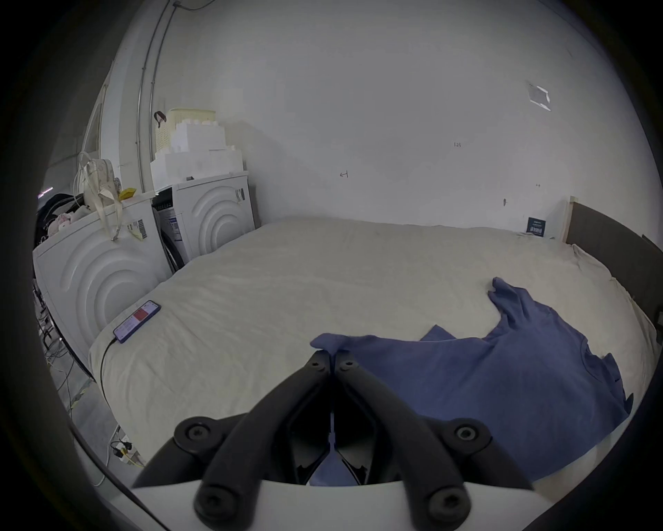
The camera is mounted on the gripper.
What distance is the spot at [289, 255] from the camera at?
0.645 m
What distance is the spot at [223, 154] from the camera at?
0.912 m
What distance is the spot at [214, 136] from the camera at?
0.813 m
